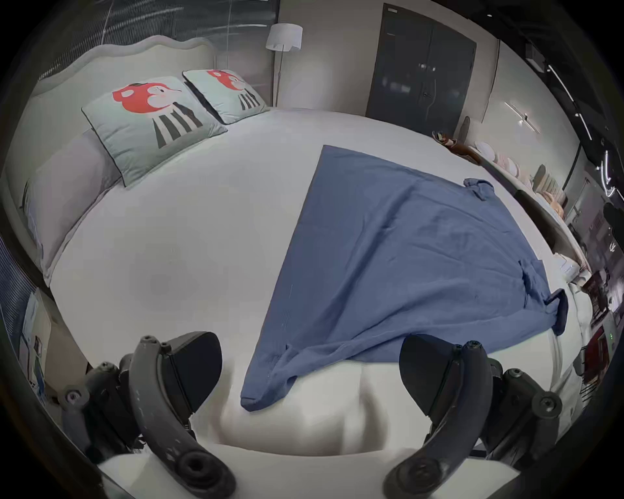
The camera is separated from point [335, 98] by 2.037 meters.
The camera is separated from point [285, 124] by 0.608 meters.
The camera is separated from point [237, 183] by 0.290 meters.
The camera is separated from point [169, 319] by 0.134 meters.
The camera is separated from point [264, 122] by 0.643 meters.
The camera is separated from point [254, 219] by 0.234 meters.
